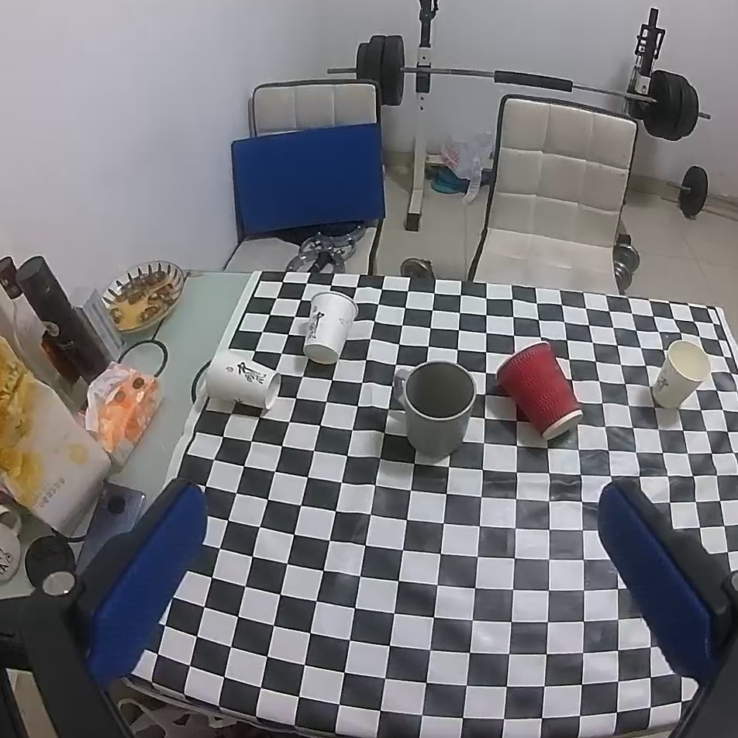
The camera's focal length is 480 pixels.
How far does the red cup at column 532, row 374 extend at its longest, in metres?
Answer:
0.118 m
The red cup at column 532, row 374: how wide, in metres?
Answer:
0.072 m
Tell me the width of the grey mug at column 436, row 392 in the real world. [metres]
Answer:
0.089 m
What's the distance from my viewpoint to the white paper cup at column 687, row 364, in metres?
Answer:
0.584 m
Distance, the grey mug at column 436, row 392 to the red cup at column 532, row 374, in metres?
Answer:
0.125 m
